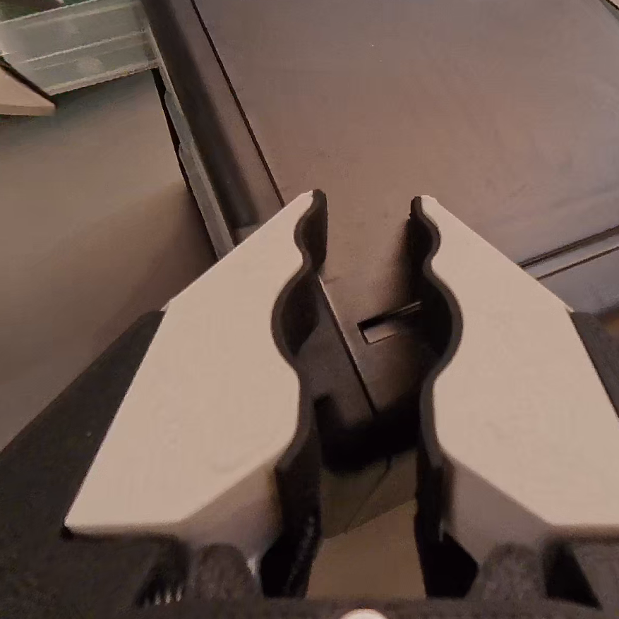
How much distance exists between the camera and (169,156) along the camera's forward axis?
43.0cm

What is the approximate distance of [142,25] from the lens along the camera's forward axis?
0.734 ft

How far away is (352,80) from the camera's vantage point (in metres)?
0.173

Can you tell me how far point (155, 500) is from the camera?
7.0 cm

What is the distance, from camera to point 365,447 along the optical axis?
131 millimetres

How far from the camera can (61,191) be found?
0.416 metres

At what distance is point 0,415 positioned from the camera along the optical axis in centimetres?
35.3

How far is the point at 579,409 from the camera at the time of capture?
0.246ft

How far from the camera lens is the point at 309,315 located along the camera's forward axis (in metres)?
0.109

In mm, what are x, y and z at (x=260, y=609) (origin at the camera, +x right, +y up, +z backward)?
(-4, -27, -56)
